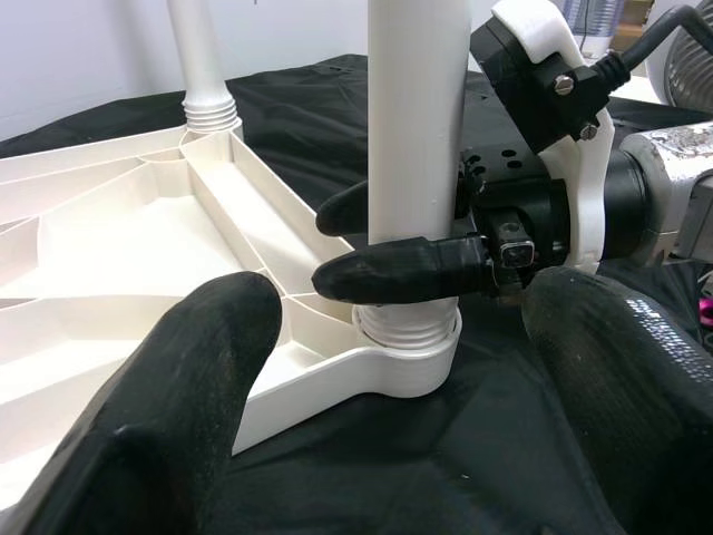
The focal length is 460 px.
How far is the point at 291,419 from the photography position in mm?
204

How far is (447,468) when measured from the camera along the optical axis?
0.190m

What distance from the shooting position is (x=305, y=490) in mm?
184

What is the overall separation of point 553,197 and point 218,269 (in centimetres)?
20.1

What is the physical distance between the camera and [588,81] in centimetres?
13.9

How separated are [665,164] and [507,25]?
0.277ft

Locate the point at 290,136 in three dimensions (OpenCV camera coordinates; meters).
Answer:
(-0.072, -0.129, 0.452)

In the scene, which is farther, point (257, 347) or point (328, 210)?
point (328, 210)

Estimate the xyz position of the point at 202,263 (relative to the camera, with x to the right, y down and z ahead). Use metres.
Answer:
(-0.103, -0.002, 0.291)

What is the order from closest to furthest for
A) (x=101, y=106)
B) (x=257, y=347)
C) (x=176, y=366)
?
(x=176, y=366)
(x=257, y=347)
(x=101, y=106)

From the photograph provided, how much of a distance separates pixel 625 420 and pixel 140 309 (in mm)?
226

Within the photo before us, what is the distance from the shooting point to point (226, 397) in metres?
0.072

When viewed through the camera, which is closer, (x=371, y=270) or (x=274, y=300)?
(x=274, y=300)

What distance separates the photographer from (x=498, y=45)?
0.144 metres

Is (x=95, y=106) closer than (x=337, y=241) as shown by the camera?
No

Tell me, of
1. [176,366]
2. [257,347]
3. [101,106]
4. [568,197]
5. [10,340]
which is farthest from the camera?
[101,106]

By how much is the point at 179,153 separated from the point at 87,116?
0.178 metres

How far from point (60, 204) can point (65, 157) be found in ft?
0.241

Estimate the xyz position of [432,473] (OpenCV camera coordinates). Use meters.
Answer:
(0.029, 0.086, 0.189)

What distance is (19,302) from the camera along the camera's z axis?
22.9 centimetres

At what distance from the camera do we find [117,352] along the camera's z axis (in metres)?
0.228

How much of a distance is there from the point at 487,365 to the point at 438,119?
131mm

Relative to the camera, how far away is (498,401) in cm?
21.6
